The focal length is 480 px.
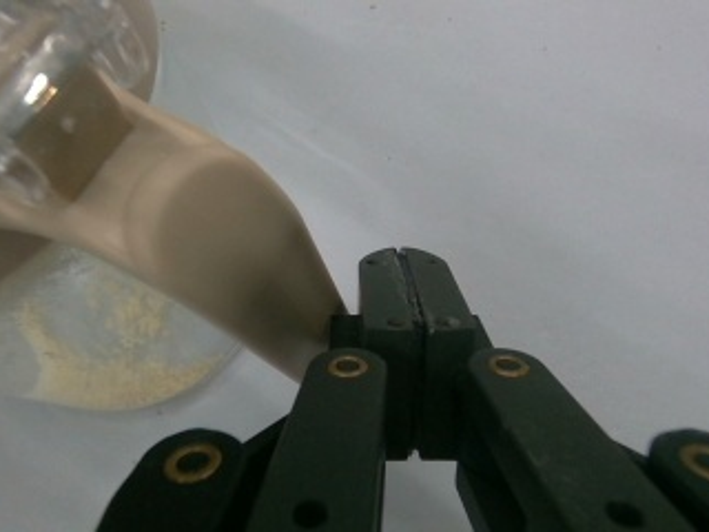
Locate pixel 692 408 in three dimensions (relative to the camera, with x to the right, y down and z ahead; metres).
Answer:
(0.083, 0.035, 0.116)

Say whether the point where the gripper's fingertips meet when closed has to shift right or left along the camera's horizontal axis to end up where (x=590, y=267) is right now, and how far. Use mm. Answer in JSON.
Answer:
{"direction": "right", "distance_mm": 56}

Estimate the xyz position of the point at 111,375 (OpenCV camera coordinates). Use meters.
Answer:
(-0.068, 0.031, 0.135)

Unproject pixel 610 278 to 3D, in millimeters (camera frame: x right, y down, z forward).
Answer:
(71, 3, 131)

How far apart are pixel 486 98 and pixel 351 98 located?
0.045 m

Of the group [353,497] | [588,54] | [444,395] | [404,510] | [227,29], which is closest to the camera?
[353,497]

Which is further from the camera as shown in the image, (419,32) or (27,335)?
(419,32)

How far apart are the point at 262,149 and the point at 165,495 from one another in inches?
5.00

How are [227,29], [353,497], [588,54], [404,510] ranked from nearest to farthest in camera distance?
[353,497] < [404,510] < [588,54] < [227,29]

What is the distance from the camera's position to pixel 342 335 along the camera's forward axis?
8.1 cm

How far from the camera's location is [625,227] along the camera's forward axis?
0.137 metres

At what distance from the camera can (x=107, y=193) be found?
0.160 feet

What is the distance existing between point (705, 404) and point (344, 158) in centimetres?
11.9

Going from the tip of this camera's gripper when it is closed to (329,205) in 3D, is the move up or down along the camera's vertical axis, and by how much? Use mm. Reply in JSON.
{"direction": "up", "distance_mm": 25}

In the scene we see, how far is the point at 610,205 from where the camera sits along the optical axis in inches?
5.51

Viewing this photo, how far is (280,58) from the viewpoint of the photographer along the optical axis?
6.92 inches

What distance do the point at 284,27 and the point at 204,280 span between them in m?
0.158

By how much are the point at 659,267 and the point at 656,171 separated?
3.1 cm

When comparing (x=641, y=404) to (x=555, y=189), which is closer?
(x=641, y=404)

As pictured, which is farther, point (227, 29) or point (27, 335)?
point (227, 29)

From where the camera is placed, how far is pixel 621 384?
0.394 feet

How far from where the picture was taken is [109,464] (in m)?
0.126

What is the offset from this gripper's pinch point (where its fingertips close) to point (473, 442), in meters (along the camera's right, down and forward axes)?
(0.007, 0.020, -0.041)

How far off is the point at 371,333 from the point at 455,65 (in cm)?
12.5

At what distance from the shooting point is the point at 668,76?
156 millimetres

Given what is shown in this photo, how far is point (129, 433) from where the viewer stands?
0.129 m

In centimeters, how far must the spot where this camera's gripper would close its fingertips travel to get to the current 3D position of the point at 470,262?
3.5
